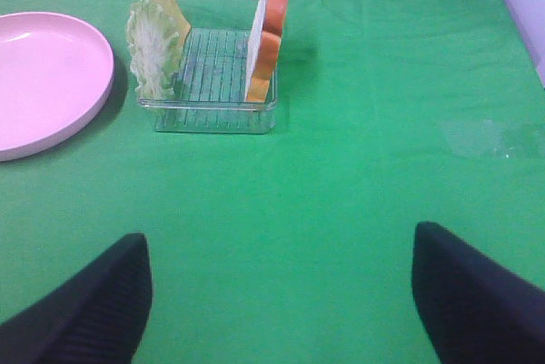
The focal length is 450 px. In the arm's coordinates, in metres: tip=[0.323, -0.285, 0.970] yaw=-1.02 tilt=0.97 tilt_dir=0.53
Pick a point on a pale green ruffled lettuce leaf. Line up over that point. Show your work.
Pale green ruffled lettuce leaf: pixel (154, 43)
Spot straight below the gripper: below the image
Error right in the image ≈ -0.108 m
Error up in the image ≈ 0.298 m
Image right, in the arm's axes = (cos(yaw), sin(yaw)) = (cos(-1.02), sin(-1.02)) = (0.523, -0.852)
Image up, in the arm's axes = (-sin(yaw), cos(yaw)) = (0.852, 0.523)
Move = error right · image right + error up · image up = -0.108 · (0.523, -0.852) + 0.298 · (0.852, 0.523) = (0.197, 0.248) m
New position = tip + move = (0.323, -0.285) + (0.197, 0.248) = (0.520, -0.037) m
Distance to move = √(0.197² + 0.248²) = 0.317 m
Lined up before the move (within 0.02 m)? 0.317 ≥ 0.02, so no
